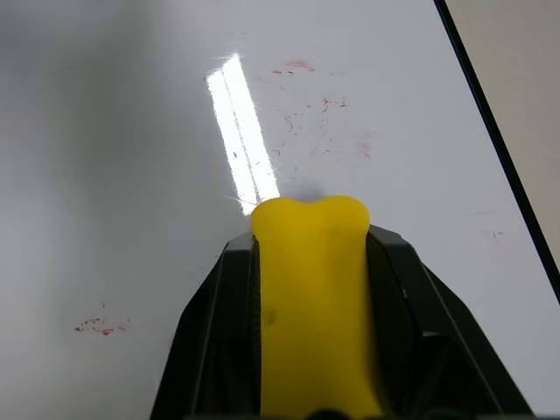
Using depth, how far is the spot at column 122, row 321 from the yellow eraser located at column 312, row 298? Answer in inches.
2.3 inches
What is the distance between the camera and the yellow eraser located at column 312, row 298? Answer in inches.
3.2 inches
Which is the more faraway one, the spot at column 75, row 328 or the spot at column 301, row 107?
The spot at column 301, row 107
